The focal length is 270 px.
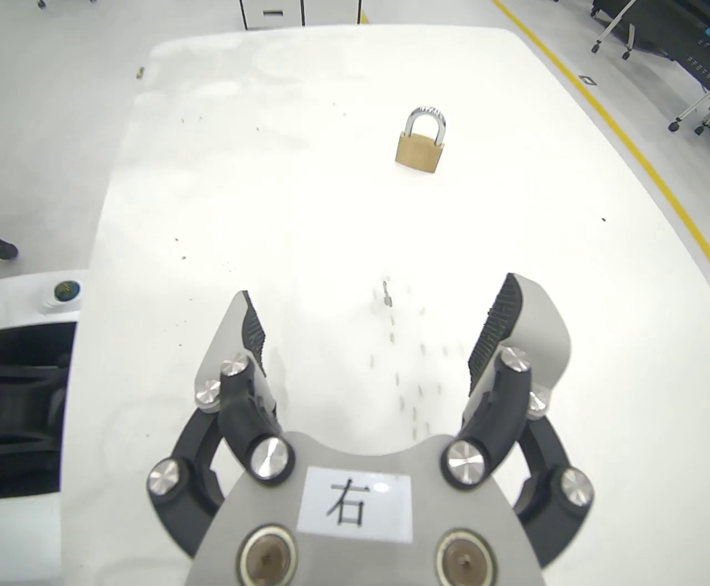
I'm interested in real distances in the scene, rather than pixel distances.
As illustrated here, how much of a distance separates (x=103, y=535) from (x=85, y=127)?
6.609 ft

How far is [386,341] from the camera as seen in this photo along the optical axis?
19.9cm

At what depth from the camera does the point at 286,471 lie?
0.053 m

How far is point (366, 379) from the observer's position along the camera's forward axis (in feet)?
0.613

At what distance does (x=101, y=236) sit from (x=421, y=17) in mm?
2788

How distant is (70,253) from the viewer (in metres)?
0.983

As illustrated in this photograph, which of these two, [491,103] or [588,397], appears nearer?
[588,397]

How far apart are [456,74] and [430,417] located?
0.437m

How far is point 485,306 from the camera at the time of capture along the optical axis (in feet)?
0.708

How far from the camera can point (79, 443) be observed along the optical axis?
6.35 inches

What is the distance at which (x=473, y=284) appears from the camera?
22.3cm

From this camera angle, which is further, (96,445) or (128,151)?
(128,151)

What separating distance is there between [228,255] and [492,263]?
0.757 feet

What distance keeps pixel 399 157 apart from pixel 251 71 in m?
0.252

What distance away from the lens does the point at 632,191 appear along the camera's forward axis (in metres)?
0.289

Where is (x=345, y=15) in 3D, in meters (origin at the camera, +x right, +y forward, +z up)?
(-0.074, 1.591, 1.675)

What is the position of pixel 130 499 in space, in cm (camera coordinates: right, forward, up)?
(-14.4, 15.0, -13.8)

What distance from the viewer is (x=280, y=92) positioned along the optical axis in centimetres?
32.6

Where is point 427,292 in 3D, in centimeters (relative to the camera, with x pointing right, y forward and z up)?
(5.8, 21.8, -1.0)

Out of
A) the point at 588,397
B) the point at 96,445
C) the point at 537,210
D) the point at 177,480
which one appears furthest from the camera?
the point at 537,210

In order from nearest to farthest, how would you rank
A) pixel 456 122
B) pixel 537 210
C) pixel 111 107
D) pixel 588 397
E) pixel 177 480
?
pixel 177 480, pixel 588 397, pixel 537 210, pixel 456 122, pixel 111 107

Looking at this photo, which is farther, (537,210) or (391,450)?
(537,210)

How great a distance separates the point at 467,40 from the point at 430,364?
51.5cm
